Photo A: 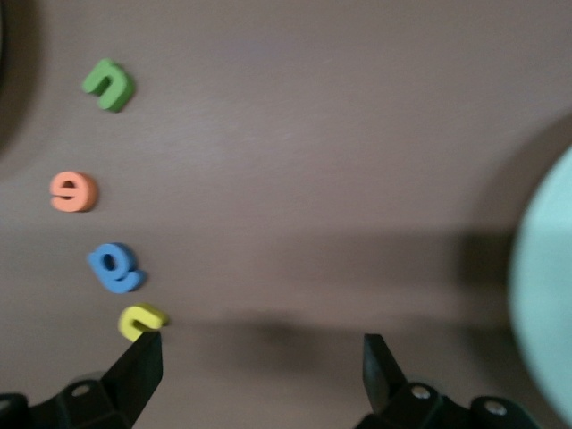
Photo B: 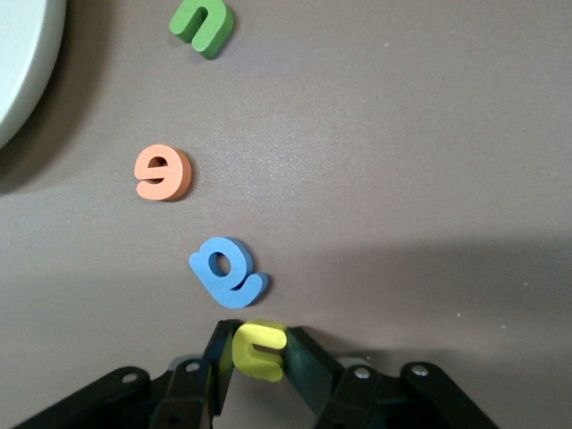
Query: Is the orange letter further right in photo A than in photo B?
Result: no
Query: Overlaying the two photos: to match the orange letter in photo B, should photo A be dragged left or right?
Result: right
